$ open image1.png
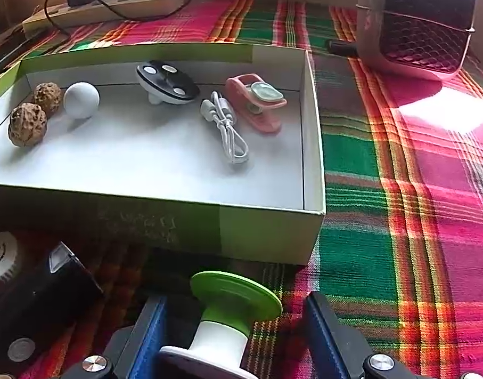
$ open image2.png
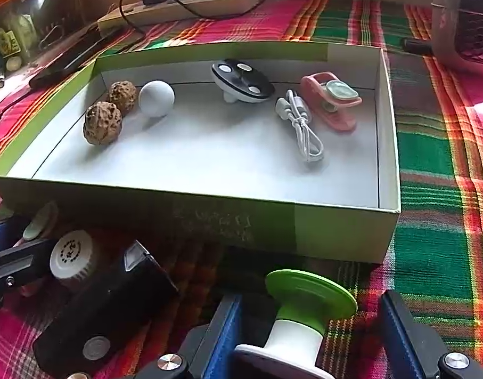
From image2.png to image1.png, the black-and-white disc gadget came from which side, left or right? right
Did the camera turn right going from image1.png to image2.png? no
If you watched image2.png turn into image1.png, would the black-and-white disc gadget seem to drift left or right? left
